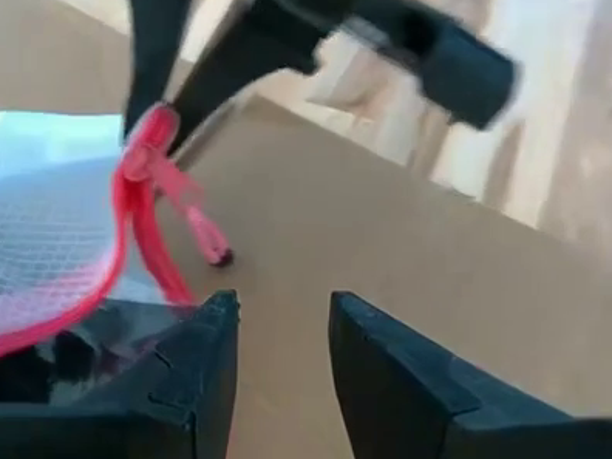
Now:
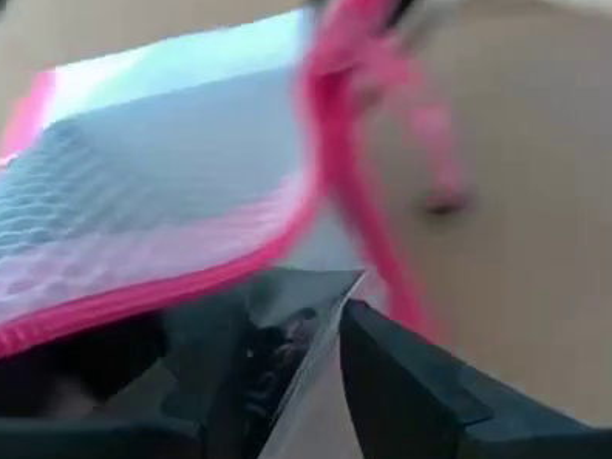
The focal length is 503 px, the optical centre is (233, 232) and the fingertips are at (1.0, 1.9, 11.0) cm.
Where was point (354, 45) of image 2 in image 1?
[149, 165]
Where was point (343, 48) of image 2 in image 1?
[142, 166]
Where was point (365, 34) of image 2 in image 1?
[156, 157]
